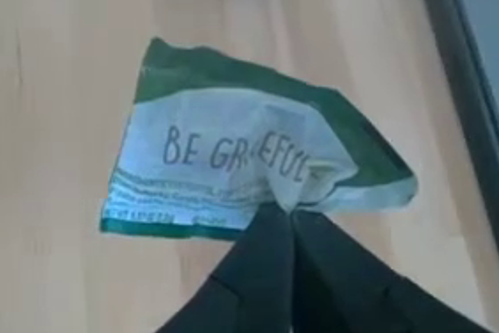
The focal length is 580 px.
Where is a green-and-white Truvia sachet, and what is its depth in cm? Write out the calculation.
Position in the image: (246, 139)
Endpoints: (125, 134), (414, 187)
Span in the image = √((414 - 125)² + (187 - 134)²) = 294 px
Real span ≈ 5.6 cm
Distance from the camera = focal length · real span / span in the image = 580 · 5.6 / 294 = 11.0 cm
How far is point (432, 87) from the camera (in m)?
0.427
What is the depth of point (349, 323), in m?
0.065
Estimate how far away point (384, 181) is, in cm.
10.8
